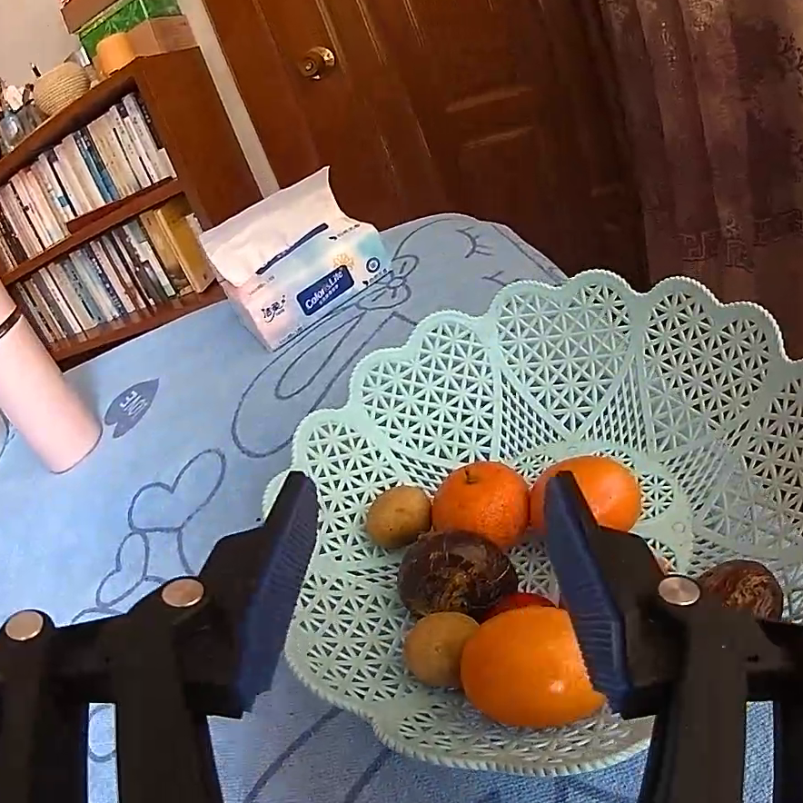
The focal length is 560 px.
<question>is the big orange at pixel (524, 674) left or right of the pale green lattice basket at pixel (681, 383) in this picture? Format: JSON</question>
<answer>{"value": "left"}</answer>
<question>Keeping the pale green lattice basket at pixel (681, 383) where it is, which way must the tissue pack be moved to reach it, right or left? Format: JSON</question>
<answer>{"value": "right"}</answer>
<question>Which side of the image would the big orange at pixel (524, 674) move toward on its way to the small brown fruit at pixel (398, 514), the left or the right? Format: JSON</question>
<answer>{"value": "left"}</answer>
<question>When the tissue pack is moved over to the pale green lattice basket at pixel (681, 383), does it end up farther from the camera or closer to it? Format: JSON</question>
<answer>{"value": "closer"}</answer>
<question>With the camera as the reference point, is the big orange at pixel (524, 674) closer or farther than the pale green lattice basket at pixel (681, 383)? Format: JSON</question>
<answer>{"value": "closer"}</answer>
<question>width of the tissue pack more than 3.4 inches? Format: JSON</question>
<answer>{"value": true}</answer>
<question>in terms of distance from the camera, is the small brown fruit at pixel (398, 514) farther or closer than the tissue pack? Format: JSON</question>
<answer>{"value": "closer"}</answer>
<question>In the image, should the big orange at pixel (524, 674) move up or down to reach the tissue pack? Format: JSON</question>
<answer>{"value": "up"}</answer>
